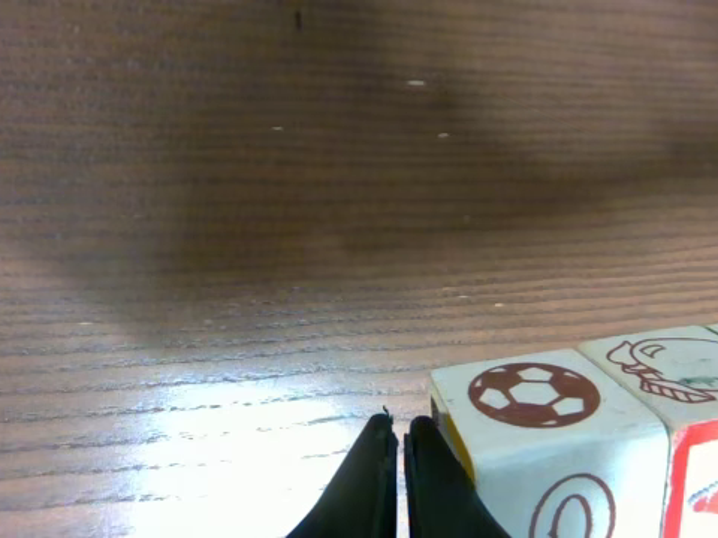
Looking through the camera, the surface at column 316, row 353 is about 5.9 inches away.
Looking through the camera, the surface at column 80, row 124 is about 5.2 inches away.
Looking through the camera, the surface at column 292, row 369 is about 5.9 inches away.
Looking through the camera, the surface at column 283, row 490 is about 6.0 inches away.
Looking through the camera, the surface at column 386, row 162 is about 5.8 inches away.
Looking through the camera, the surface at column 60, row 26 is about 5.1 inches away.
